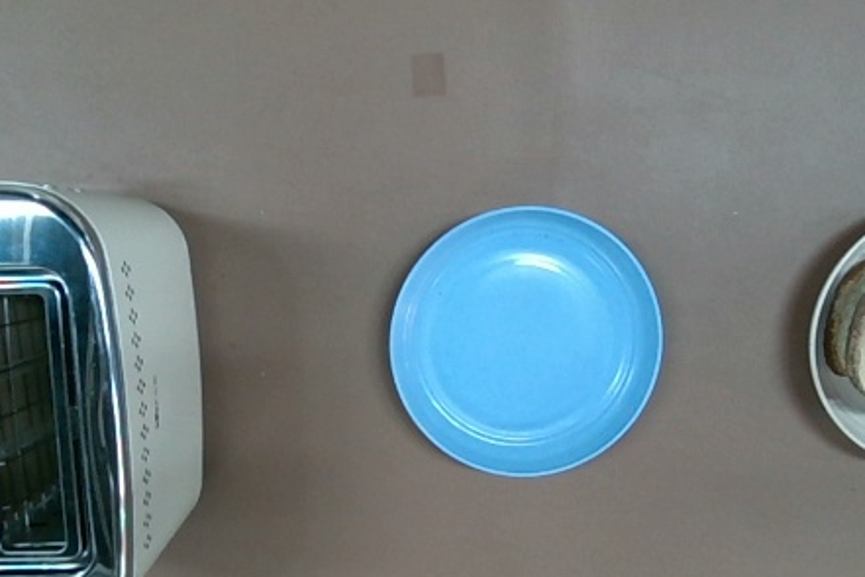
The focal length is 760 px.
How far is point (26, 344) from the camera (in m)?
0.417
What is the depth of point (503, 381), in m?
0.570
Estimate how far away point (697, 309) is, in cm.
57.3
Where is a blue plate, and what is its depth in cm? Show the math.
Pixel: (526, 334)
Edge pixels: (391, 341), (661, 341)
Size in pixels = 661 - 391 = 270 px
Actual size ≈ 19.8 cm
Depth = focal length * actual size / size in pixels = 760 * 19.8 / 270 = 55.7 cm
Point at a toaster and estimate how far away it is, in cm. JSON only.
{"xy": [8, 324], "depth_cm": 40.3}
